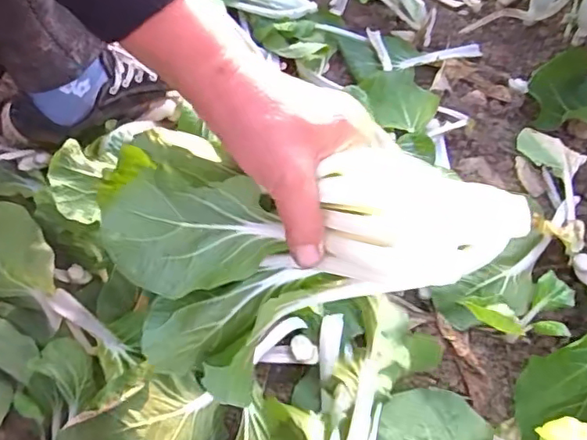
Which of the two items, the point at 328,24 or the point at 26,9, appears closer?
the point at 26,9

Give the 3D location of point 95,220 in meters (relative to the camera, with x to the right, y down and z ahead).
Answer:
(-0.165, 0.000, 0.485)

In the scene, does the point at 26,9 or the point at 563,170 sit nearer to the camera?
the point at 26,9

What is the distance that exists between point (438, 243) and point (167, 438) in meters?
0.291

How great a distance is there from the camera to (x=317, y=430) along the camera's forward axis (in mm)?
419

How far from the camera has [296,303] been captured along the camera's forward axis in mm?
366

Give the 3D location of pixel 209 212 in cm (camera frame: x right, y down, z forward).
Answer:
(-5.0, -0.4, 34.4)

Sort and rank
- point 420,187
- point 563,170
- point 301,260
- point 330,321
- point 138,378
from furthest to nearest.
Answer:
1. point 563,170
2. point 330,321
3. point 138,378
4. point 301,260
5. point 420,187

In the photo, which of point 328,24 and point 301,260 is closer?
point 301,260

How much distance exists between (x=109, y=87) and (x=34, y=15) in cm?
11.5

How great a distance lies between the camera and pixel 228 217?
34.5 cm

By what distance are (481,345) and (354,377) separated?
195mm

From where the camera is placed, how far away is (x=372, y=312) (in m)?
0.456

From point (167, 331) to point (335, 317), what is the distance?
23.8 centimetres

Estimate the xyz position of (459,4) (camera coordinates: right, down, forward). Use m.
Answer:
(0.229, -0.299, 0.795)

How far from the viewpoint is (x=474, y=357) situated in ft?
1.843

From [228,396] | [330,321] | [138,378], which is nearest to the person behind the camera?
[228,396]

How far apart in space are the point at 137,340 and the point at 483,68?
20.76 inches

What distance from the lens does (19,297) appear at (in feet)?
1.874

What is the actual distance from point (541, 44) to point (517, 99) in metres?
0.125

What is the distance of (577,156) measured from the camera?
2.089ft

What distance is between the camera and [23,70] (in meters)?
0.559

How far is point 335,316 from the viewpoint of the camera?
0.560m
